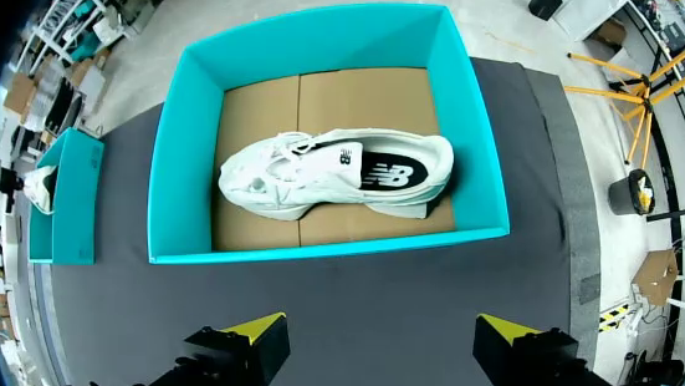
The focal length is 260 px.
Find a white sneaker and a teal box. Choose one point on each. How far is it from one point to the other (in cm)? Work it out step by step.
White sneaker: pixel (392, 171), depth ≈ 30.4 cm
Teal box: pixel (367, 35), depth ≈ 29.5 cm
Gap across the image ≈ 20.2 cm
Depth gap = 30.4 - 29.5 = 0.9 cm
Straight-line distance = sqrt(gap across the image^2 + depth gap^2) = sqrt(20.2^2 + 0.9^2) = 20.2 cm
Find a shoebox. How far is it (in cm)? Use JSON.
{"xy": [372, 65], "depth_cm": 36.6}
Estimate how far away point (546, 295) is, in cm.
35.2
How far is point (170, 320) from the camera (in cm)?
31.5
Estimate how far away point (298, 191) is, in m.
0.265
